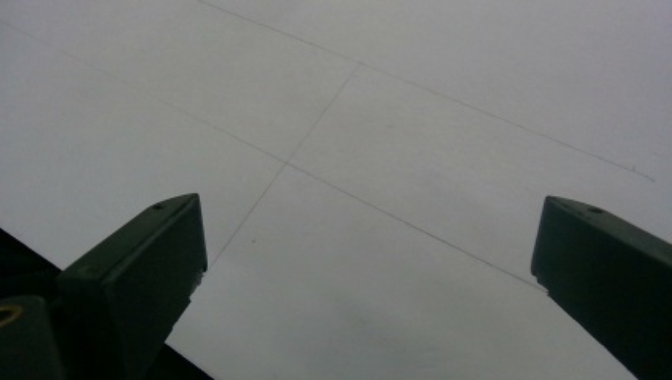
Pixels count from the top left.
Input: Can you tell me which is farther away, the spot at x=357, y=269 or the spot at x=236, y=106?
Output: the spot at x=236, y=106
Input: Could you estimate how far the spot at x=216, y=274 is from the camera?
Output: around 17.3 cm
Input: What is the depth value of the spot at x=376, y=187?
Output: around 19.4 cm
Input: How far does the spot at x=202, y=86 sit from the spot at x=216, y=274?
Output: around 12.8 cm
